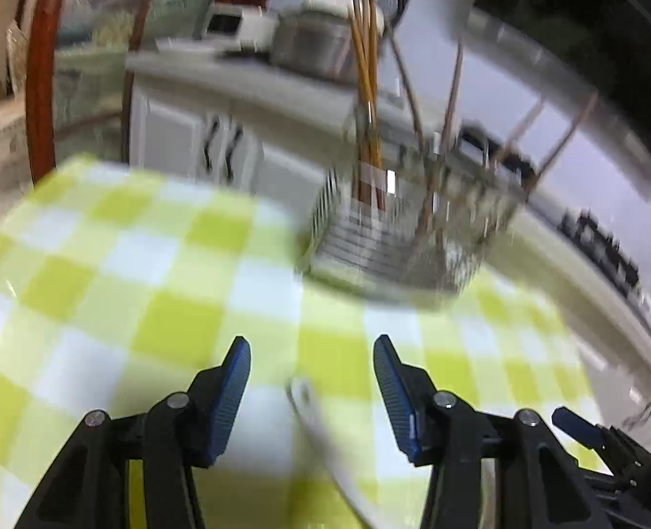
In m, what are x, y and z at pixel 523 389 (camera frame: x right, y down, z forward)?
(0.220, 0.135, 0.252)

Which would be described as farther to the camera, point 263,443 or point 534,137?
point 534,137

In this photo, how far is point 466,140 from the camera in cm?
56.6

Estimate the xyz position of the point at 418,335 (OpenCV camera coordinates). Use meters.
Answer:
(0.087, 0.065, 0.261)

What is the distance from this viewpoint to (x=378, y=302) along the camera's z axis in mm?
275

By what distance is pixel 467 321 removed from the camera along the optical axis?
0.304 metres

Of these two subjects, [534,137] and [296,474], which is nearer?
[296,474]

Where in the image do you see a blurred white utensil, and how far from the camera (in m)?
[328,440], 0.163 m

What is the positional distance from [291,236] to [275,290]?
7.9cm

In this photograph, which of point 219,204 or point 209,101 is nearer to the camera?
point 219,204

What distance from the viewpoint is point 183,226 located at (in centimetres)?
25.9

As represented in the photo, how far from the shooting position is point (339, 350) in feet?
0.722

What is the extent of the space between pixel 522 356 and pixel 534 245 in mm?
206

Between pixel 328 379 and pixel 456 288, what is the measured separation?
0.158 m

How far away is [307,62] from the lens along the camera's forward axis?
0.593 meters

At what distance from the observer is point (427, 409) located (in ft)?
0.250

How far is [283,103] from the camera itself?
0.455 metres

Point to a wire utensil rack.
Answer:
[405, 232]

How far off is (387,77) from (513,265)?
0.767 m

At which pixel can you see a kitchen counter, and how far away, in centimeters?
(237, 73), 47.8 centimeters

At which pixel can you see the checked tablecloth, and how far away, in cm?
[121,290], 18.4 cm
